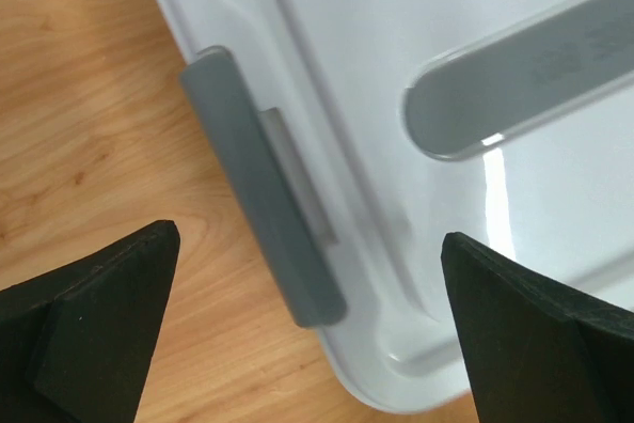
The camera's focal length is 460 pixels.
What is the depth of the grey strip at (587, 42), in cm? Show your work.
True size ≈ 2.9 cm
Edge pixels: (571, 7), (606, 82)
Size in the image = √((606 − 571)² + (82 − 7)²) = 83 px
Depth = focal length × true size ÷ size in the image = 460 × 2.9 ÷ 83 = 16.1 cm
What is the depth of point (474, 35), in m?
0.16
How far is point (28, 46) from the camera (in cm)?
29.4
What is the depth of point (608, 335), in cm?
6.8
